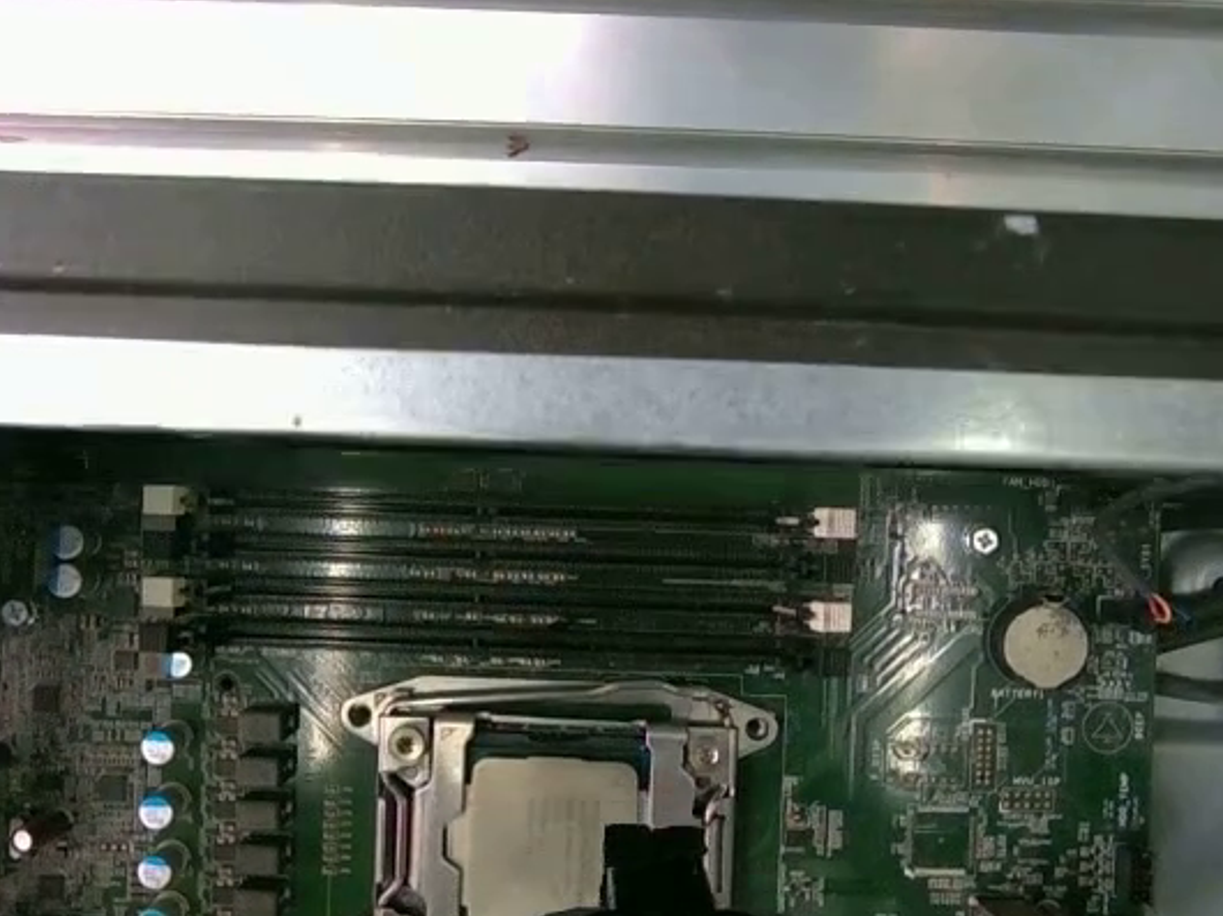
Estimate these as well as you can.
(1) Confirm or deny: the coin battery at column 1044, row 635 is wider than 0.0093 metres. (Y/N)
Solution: Y.
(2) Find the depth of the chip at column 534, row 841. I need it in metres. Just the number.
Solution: 0.21
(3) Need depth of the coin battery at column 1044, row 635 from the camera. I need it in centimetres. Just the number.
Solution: 21
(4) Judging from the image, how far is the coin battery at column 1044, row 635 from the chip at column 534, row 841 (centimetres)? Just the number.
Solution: 13
